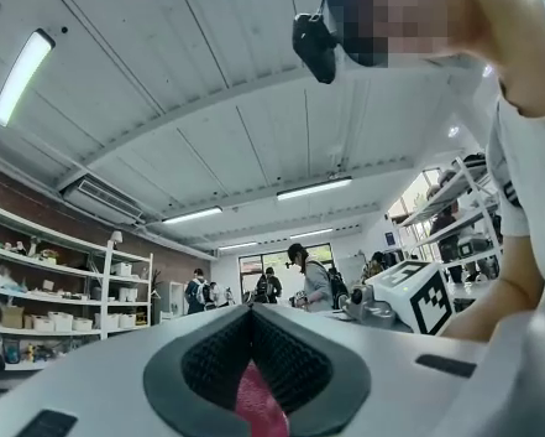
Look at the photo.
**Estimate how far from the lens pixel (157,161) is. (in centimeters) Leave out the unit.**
231.9

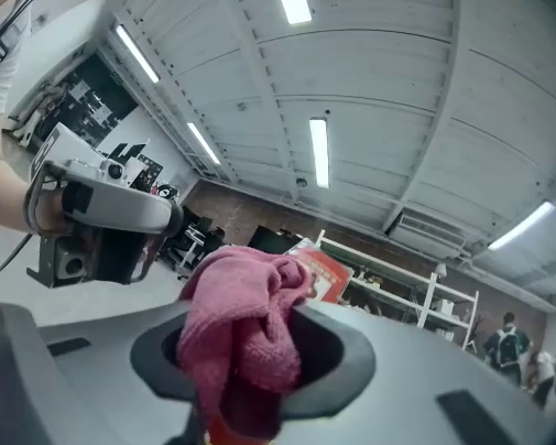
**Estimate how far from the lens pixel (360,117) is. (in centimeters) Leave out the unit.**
177.1

